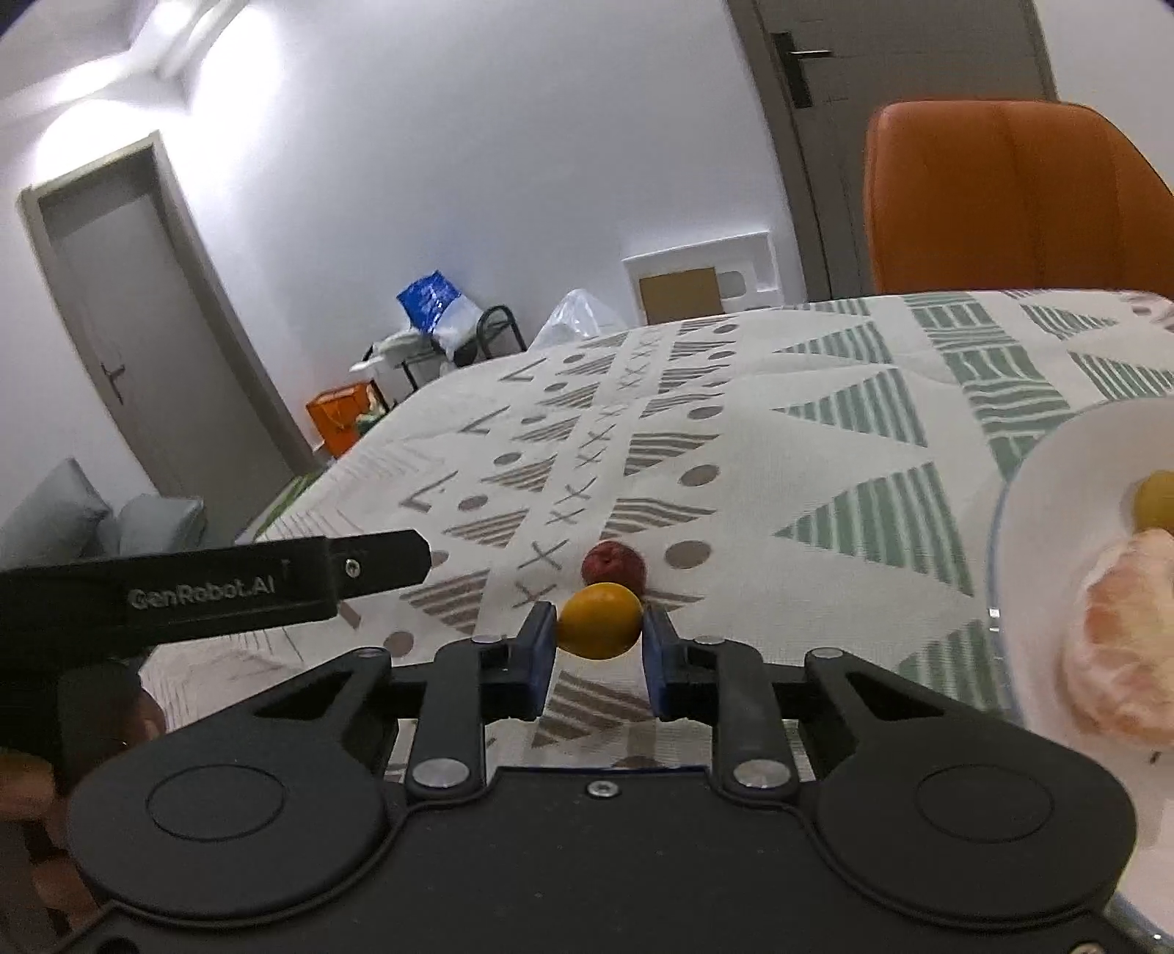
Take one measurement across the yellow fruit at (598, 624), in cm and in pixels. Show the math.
Physical span ~ 1.9 cm
Endpoints: (595, 659), (603, 583)
Span in pixels = sqrt((603 - 595)**2 + (659 - 583)**2) = 76 px
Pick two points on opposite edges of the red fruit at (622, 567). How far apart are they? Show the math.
Physical span ~ 2.4 cm
Endpoints: (584, 558), (645, 573)
Span in pixels = sqrt((645 - 584)**2 + (573 - 558)**2) = 63 px
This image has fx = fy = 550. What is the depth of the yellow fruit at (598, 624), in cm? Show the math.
Depth = focal length * physical span / span in pixels = 550 * 1.9 / 76 = 13.8 cm
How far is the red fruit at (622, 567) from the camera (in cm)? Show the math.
Depth = focal length * physical span / span in pixels = 550 * 2.4 / 63 = 21.0 cm
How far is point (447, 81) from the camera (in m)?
1.366
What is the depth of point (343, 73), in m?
1.397
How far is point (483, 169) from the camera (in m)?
1.552
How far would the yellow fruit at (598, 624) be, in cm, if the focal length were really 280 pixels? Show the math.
Depth = focal length * physical span / span in pixels = 280 * 1.9 / 76 = 7.0 cm
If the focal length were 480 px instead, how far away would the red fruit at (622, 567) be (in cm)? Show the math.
Depth = focal length * physical span / span in pixels = 480 * 2.4 / 63 = 18.3 cm
